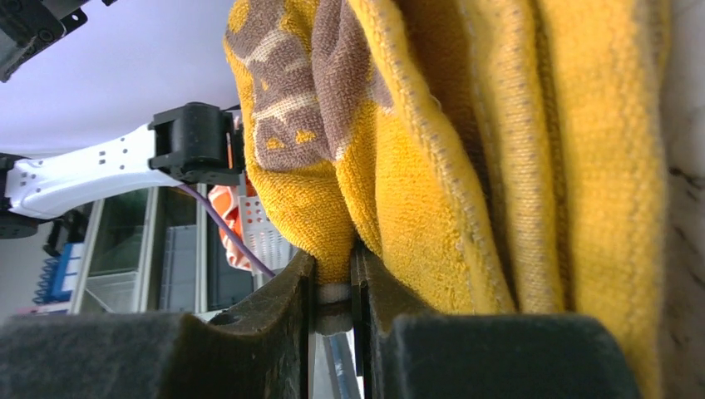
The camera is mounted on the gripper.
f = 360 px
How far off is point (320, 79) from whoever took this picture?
Around 11.9 cm.
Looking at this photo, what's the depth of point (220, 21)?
The depth is 58.3 cm.
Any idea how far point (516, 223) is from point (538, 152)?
My estimate is 1.4 cm.
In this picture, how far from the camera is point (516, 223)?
7.1 cm, roughly.
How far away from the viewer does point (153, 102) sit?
Estimated at 66.7 cm.
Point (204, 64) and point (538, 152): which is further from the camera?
Point (204, 64), by depth.
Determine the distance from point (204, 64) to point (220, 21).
About 8.7 cm apart.
